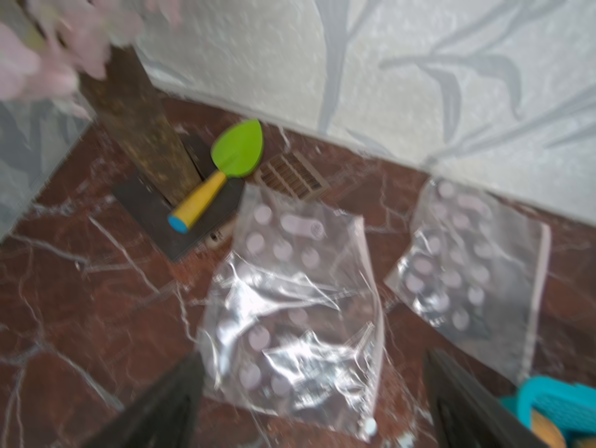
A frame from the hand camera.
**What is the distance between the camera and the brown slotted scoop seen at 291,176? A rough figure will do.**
38 centimeters

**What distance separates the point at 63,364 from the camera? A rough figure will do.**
30 centimeters

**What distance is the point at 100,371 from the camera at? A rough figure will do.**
30 centimeters

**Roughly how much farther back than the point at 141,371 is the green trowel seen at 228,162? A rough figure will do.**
9 centimeters

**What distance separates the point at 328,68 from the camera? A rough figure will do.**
36 centimeters

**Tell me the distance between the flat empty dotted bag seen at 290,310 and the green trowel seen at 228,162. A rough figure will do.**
22 centimeters

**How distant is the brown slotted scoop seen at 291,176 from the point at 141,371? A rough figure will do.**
29 centimeters

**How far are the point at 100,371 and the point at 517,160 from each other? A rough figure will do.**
64 centimeters

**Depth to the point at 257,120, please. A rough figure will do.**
44 centimeters

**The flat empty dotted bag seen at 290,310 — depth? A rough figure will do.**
32 centimeters

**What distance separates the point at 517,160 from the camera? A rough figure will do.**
39 centimeters

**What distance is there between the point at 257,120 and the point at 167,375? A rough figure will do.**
42 centimeters

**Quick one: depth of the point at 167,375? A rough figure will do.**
8 centimeters

